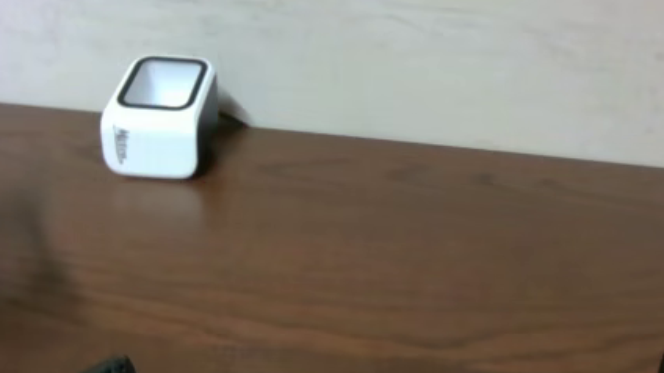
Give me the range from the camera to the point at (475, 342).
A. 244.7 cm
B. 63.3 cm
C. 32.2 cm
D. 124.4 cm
C
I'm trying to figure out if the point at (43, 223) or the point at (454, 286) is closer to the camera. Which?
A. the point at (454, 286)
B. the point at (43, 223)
A
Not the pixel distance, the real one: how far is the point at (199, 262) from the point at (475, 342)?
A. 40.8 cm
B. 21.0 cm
B
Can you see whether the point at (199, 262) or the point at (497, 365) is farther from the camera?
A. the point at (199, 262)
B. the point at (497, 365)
A
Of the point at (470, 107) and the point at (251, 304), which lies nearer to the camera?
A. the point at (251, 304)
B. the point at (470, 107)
A
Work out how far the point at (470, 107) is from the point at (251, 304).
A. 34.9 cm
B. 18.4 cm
A
